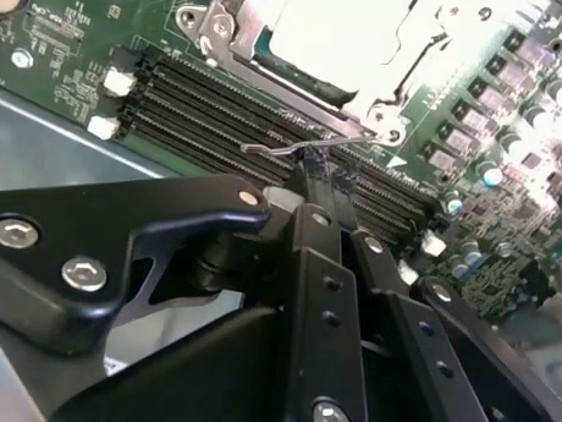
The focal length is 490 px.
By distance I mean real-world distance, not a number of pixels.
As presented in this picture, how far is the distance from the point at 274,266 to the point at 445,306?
41 millimetres

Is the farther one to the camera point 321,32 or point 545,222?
point 545,222

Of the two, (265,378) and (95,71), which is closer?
(265,378)

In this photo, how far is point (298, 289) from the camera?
0.282 feet

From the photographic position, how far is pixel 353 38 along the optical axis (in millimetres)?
176

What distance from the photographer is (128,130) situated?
0.20 metres

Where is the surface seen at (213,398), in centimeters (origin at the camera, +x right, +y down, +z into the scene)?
(-0.9, 2.6, 6.6)

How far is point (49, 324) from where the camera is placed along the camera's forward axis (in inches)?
2.64

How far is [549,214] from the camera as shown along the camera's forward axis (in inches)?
8.75

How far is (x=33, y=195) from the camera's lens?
0.08m

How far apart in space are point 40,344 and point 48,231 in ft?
0.06

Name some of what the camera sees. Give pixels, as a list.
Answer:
- thin wire lever (280,151)

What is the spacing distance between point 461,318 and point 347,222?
0.04m

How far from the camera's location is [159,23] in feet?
0.60

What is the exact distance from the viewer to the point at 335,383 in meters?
0.07

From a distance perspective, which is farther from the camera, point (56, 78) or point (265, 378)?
point (56, 78)

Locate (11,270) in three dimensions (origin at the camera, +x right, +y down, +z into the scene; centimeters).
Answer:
(-3.7, 0.8, 6.6)
